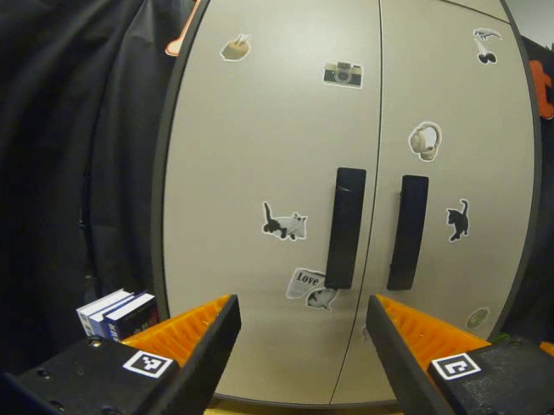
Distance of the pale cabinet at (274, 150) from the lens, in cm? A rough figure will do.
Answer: The depth is 29 cm.
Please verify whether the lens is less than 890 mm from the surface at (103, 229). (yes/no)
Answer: yes
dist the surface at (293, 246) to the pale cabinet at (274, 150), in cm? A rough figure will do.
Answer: ~12 cm
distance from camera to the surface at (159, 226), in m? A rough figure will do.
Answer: Close to 0.31 m.
